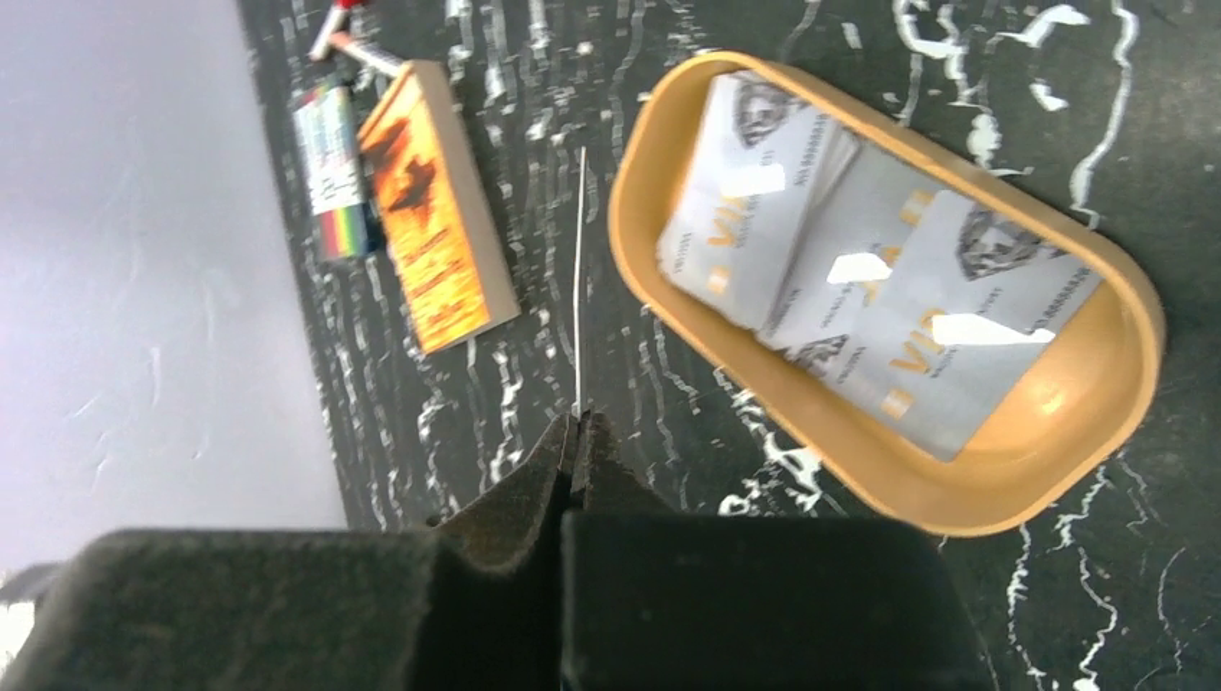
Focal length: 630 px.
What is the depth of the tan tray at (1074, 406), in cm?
20.9
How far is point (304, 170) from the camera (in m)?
0.610
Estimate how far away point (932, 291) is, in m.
0.214
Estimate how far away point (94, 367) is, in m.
0.609
